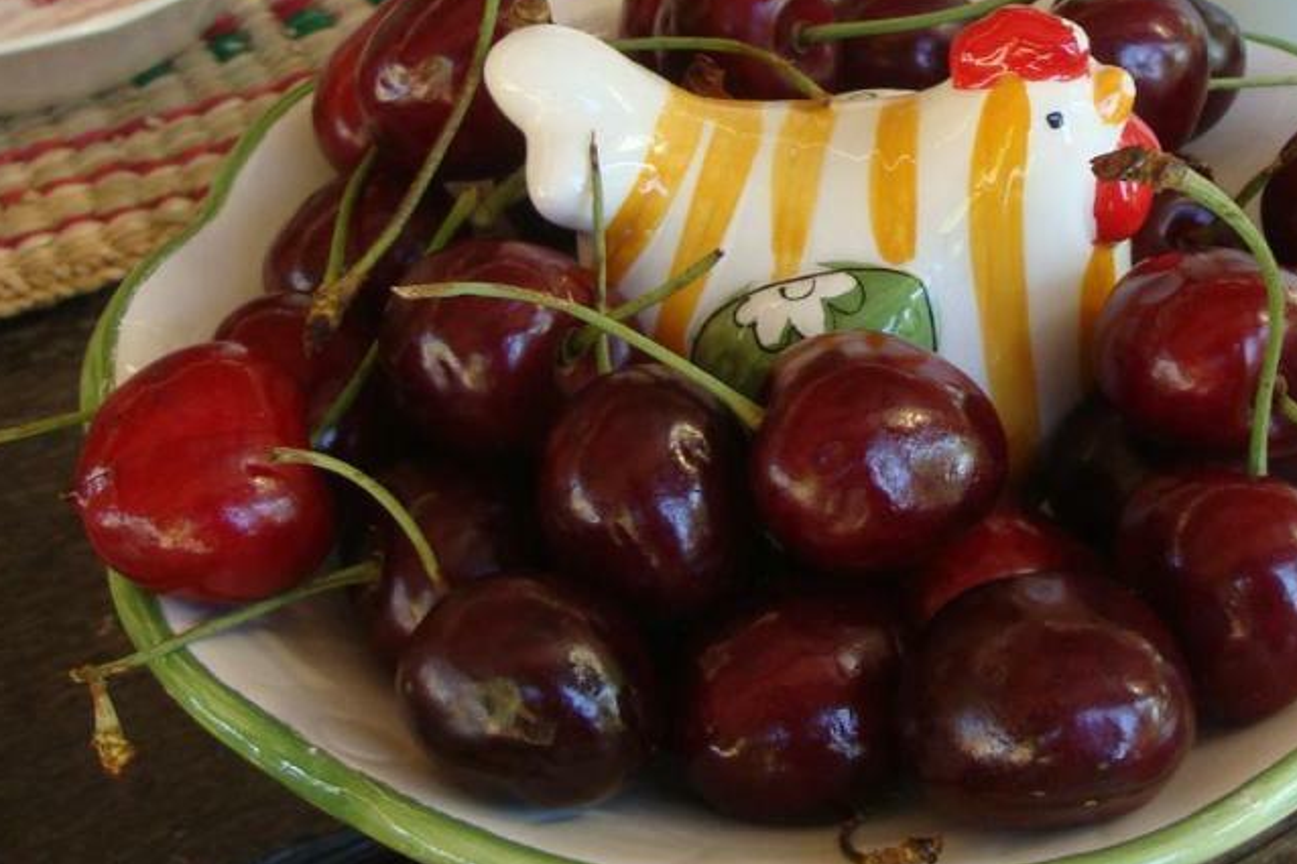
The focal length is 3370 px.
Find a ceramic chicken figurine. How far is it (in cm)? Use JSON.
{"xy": [850, 202], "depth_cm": 42.9}
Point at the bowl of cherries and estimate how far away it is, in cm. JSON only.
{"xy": [842, 486], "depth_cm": 39.5}
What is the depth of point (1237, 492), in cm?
40.2
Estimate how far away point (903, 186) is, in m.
0.429
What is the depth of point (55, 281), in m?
0.541
